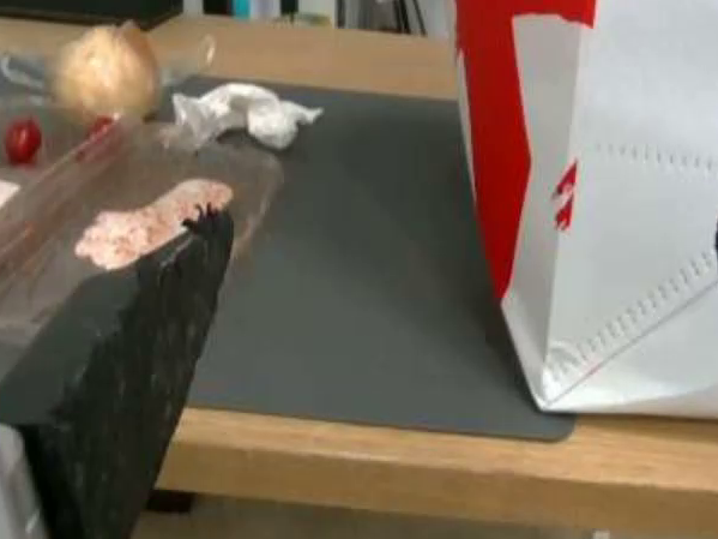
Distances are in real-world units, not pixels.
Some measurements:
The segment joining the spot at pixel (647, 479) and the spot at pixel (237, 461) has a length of 17.2 cm.
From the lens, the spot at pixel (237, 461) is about 25.8 cm away.
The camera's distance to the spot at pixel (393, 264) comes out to 35.9 cm.
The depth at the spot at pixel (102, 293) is 9.8 cm.
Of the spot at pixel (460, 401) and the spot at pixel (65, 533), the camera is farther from the spot at pixel (460, 401).
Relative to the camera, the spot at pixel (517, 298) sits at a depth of 27.0 cm.
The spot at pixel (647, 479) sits 23.3 cm from the camera.
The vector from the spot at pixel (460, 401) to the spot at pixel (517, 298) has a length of 4.5 cm.
